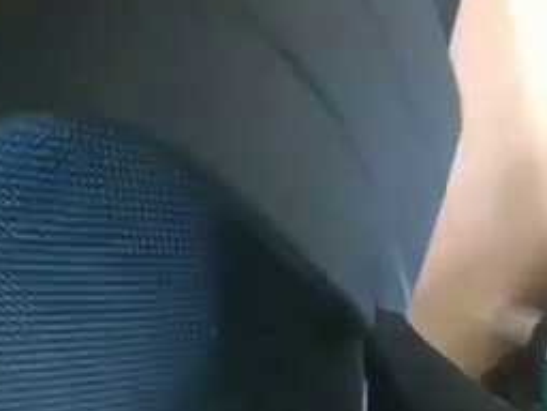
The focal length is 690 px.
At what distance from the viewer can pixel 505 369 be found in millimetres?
279

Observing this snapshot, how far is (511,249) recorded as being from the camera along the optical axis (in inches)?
10.86

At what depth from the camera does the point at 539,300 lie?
290 mm

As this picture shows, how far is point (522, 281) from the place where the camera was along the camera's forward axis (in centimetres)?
28.2

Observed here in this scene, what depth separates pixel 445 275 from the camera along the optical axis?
0.26 metres

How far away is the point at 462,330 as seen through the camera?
0.27 m

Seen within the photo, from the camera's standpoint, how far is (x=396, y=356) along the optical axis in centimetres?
8.3

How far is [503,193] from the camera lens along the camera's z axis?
26.8 cm

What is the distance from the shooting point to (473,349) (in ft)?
0.90
